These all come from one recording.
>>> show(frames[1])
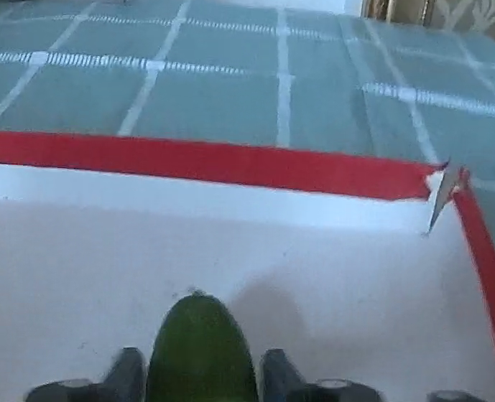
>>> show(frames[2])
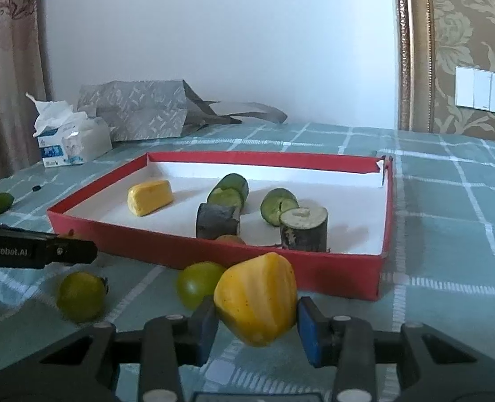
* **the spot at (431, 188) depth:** 344 mm
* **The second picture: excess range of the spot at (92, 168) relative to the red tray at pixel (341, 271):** 346 mm
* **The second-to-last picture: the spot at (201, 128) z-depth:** 305 mm
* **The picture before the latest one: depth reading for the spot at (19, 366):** 164 mm
